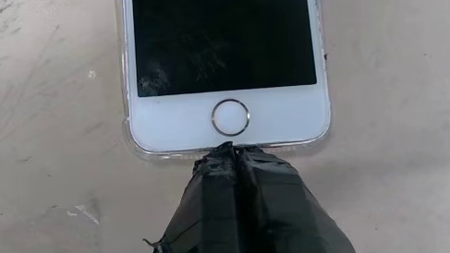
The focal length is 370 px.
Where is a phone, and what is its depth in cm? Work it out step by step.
Position in the image: (225, 65)
Edge pixels: (120, 35), (319, 19)
Size in pixels = √((319 − 120)² + (35 − 19)²) = 200 px
Real size ≈ 6.0 cm
Distance from the camera = focal length × real size ÷ size in pixels = 370 × 6.0 ÷ 200 = 11.1 cm
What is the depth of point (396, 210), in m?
0.11
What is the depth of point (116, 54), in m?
0.11
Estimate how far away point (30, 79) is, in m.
0.11
